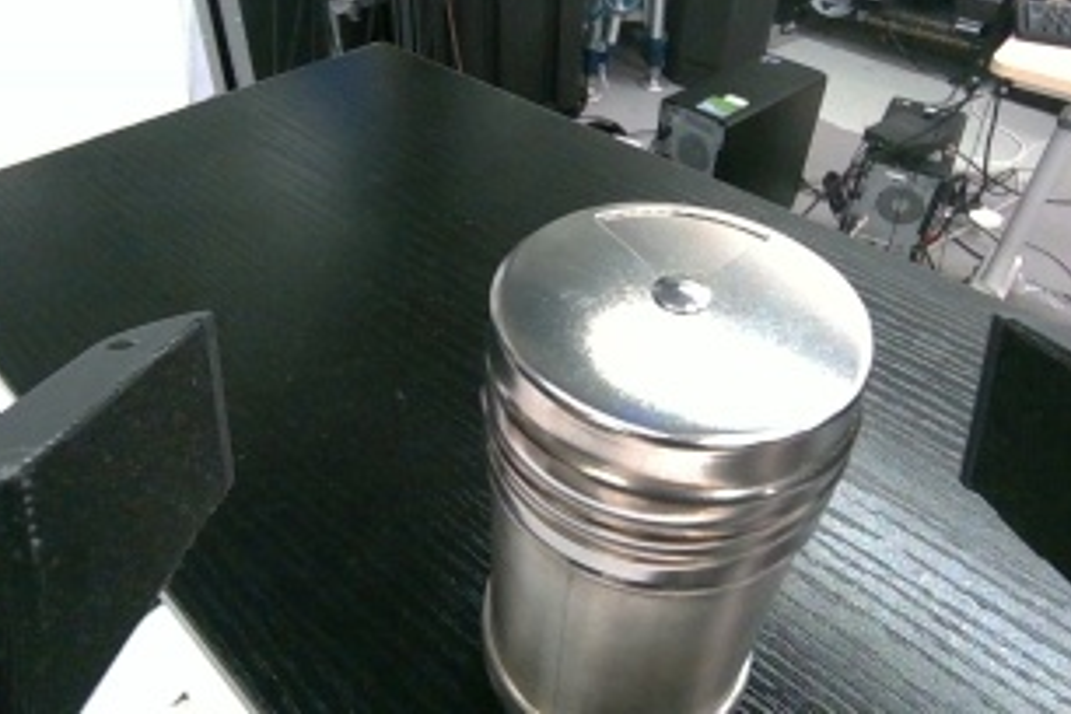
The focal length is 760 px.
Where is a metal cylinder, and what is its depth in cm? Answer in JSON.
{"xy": [680, 337], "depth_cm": 7.6}
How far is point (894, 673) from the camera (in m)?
0.130
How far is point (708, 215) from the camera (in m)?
0.094
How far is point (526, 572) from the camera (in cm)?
9.1
